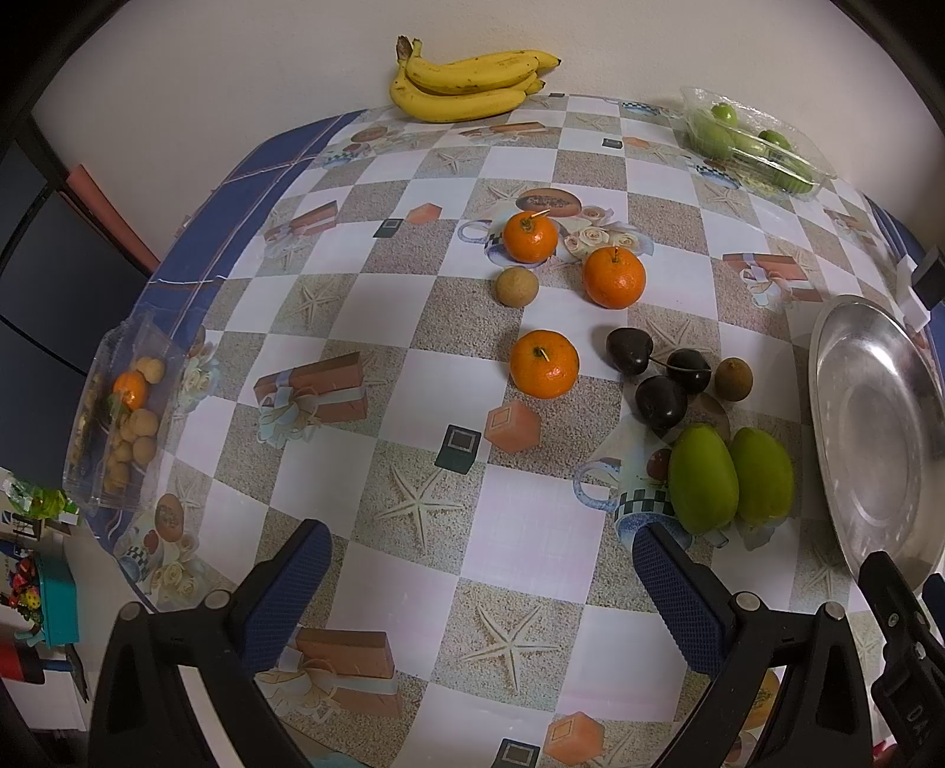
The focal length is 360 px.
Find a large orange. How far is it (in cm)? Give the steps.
Pixel: (543, 361)
Opposite edges: (510, 364), (579, 364)
Size in the image = 579 - 510 = 69 px
Actual size ≈ 3.6 cm
Distance from the camera = focal length · actual size / size in the image = 360 · 3.6 / 69 = 18.8 cm
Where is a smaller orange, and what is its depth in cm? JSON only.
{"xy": [530, 236], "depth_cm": 21.2}
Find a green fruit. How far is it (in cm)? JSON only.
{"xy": [703, 481], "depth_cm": 14.3}
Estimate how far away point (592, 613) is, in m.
0.158
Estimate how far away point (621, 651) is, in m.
0.147
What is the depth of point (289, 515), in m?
0.201
